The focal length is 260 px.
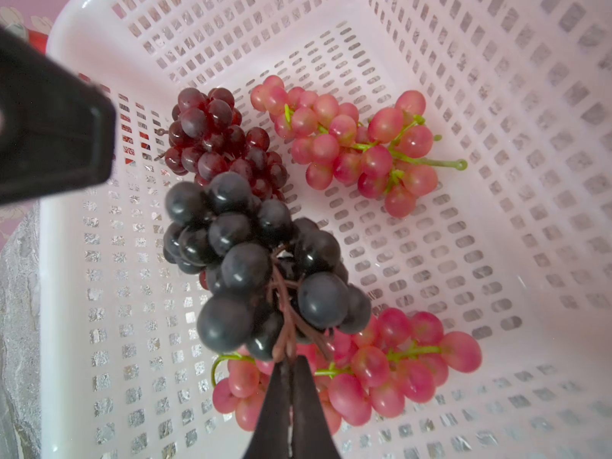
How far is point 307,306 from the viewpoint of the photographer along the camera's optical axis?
0.092 m

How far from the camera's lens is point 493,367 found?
0.483ft

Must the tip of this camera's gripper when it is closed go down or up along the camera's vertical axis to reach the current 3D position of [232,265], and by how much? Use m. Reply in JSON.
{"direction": "up", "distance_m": 0.037}

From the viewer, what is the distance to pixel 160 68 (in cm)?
22.0

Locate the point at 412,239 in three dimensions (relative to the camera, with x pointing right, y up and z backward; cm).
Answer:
(7.0, -0.6, -17.8)

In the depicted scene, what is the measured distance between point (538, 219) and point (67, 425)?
9.31 inches

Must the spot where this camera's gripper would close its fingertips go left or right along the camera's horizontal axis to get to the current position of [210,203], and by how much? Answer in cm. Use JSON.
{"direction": "left", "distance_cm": 3.5}

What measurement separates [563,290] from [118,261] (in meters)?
0.243

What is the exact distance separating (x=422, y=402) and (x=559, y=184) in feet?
0.371

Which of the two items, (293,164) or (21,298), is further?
(21,298)

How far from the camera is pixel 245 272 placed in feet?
0.287

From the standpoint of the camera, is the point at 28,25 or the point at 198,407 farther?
the point at 28,25

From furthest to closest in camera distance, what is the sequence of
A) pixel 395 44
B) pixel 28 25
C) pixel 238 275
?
pixel 28 25 → pixel 395 44 → pixel 238 275

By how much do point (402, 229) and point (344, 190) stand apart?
0.049 meters

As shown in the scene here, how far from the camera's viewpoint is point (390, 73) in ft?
0.684

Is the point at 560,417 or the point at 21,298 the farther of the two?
the point at 21,298

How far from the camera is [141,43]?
203 mm

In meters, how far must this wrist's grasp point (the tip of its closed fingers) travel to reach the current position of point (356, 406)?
0.057

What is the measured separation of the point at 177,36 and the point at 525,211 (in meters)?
0.274

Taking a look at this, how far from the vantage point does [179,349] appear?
6.33 inches

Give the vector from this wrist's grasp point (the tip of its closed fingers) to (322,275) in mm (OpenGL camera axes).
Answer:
(13, 33, -1)

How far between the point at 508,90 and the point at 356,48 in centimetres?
13.4

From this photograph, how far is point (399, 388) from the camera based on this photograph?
0.138 metres

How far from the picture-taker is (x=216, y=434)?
15.6 centimetres

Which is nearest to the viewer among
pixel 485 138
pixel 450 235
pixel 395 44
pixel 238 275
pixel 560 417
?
pixel 238 275

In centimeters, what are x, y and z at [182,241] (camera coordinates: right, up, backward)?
(-5.3, -0.5, -10.6)

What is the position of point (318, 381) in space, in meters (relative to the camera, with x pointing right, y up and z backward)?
(0.007, -0.078, -0.144)
